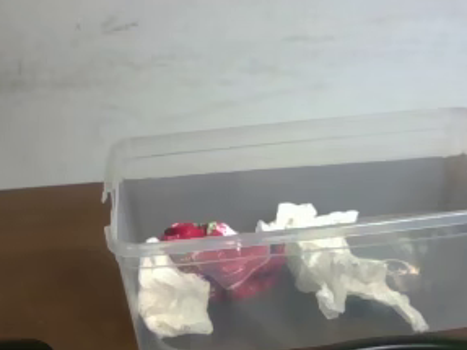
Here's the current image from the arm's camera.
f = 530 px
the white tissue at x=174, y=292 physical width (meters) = 0.043
